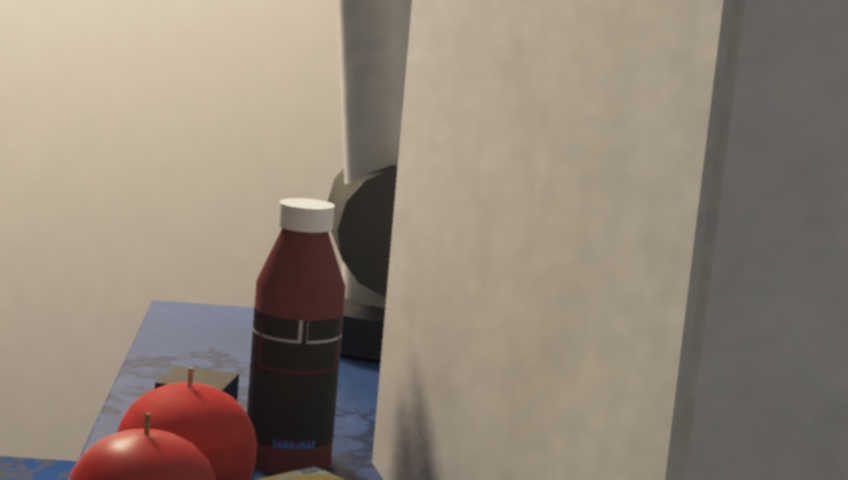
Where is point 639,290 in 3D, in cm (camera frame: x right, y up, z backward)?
(7.5, -1.8, -58.3)

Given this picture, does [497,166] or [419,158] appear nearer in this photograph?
[497,166]

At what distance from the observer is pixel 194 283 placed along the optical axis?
3123 millimetres

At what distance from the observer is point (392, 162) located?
1.152 m

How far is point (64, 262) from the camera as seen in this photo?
3103mm

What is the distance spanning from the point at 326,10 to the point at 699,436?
8.368 feet

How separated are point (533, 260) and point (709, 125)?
0.171 metres

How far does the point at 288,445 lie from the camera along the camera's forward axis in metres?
0.912

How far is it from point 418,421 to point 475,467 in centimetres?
10.1

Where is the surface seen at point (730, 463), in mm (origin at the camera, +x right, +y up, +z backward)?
(101, -74, -552)

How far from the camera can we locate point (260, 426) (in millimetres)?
915

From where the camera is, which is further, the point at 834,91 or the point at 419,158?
the point at 419,158

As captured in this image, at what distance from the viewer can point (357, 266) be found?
1.148 metres

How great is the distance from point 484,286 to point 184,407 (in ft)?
0.551

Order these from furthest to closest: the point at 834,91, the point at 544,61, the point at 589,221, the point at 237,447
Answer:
1. the point at 237,447
2. the point at 544,61
3. the point at 589,221
4. the point at 834,91

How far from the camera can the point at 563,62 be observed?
2.185 ft

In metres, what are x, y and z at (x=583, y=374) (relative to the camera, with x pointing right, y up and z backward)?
(0.060, -0.051, -0.632)

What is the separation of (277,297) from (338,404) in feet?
0.569

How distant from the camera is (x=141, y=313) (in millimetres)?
3129

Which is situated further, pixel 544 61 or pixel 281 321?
pixel 281 321

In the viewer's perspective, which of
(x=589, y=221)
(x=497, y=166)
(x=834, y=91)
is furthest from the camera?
(x=497, y=166)

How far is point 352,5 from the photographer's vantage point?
113.9cm
